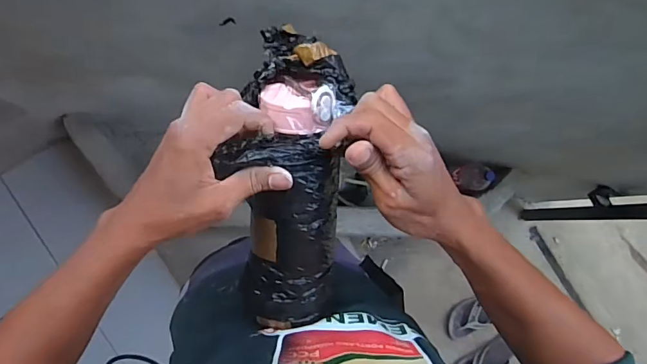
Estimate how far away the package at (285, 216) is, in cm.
40.8
